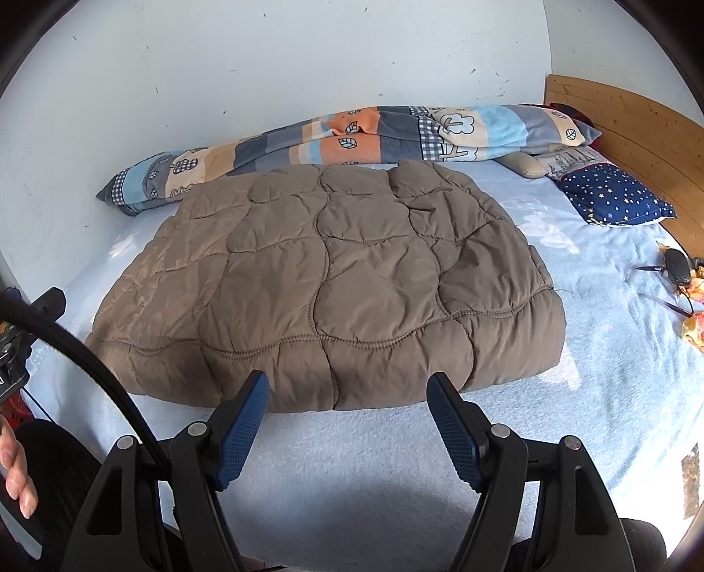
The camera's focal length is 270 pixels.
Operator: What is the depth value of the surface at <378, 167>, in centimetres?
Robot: 68.3 cm
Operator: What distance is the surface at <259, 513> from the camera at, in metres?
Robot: 0.167 m
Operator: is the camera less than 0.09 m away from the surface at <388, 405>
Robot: No
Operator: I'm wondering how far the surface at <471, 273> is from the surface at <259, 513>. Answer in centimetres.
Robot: 26.5 cm
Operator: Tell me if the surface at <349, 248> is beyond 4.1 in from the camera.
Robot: Yes
